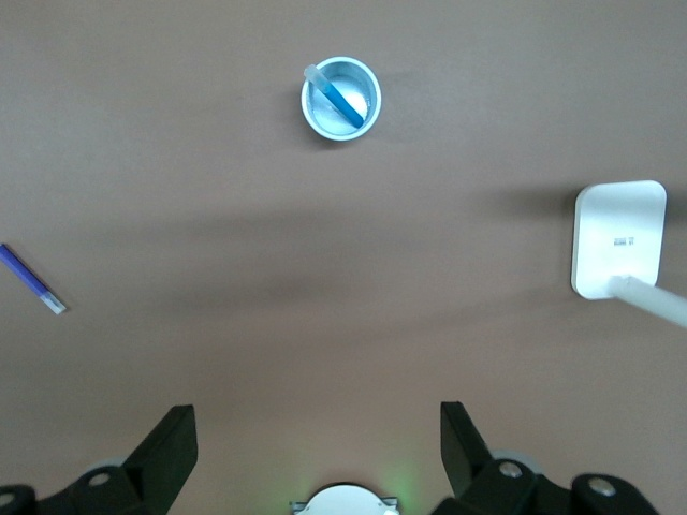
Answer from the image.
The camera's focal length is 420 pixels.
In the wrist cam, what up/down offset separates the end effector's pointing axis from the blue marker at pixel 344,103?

Up: 8.2 inches

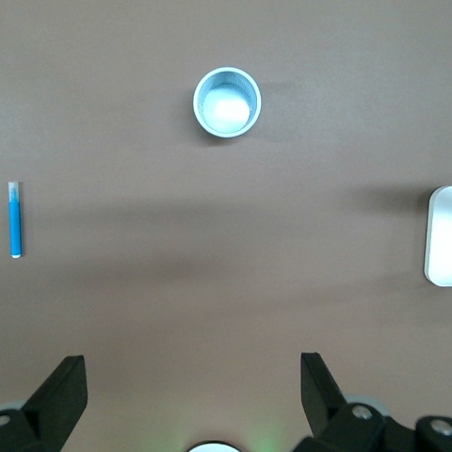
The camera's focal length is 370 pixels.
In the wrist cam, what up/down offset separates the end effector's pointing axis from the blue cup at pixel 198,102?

Up: 7.6 inches

